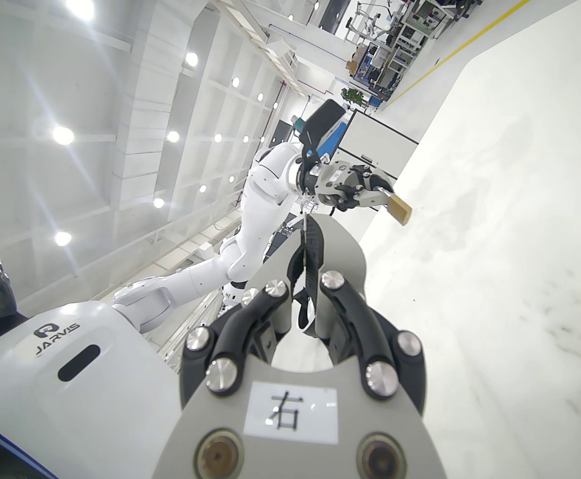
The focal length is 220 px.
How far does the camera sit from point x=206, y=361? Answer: approximately 7 cm
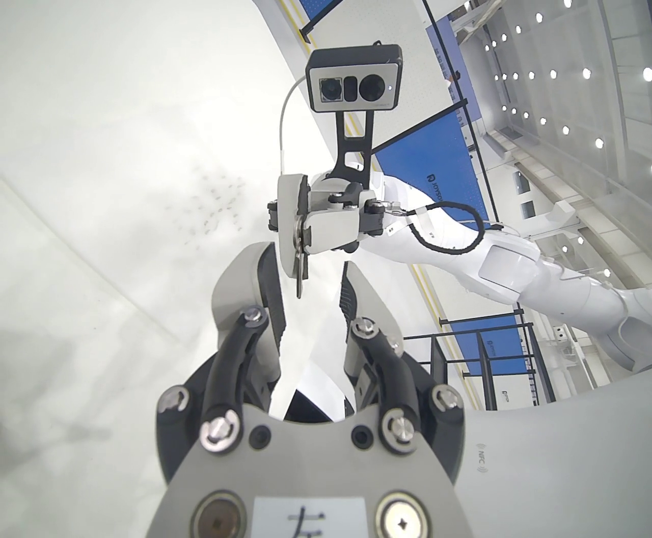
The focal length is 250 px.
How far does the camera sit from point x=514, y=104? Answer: approximately 607 cm
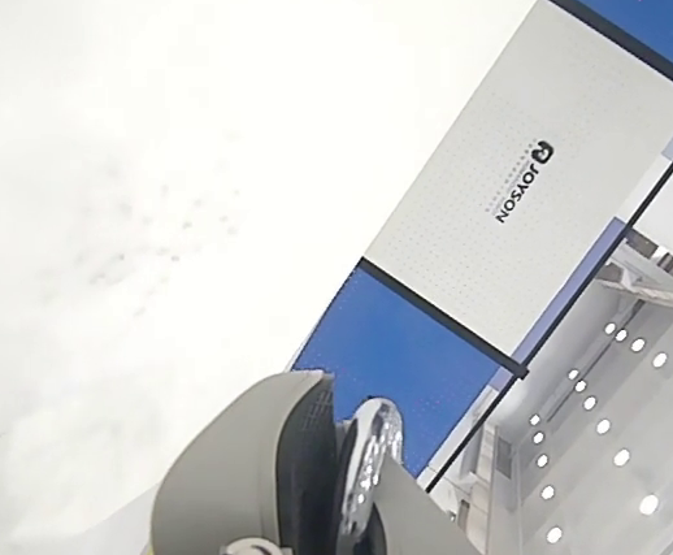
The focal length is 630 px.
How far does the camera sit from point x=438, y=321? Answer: approximately 330 cm
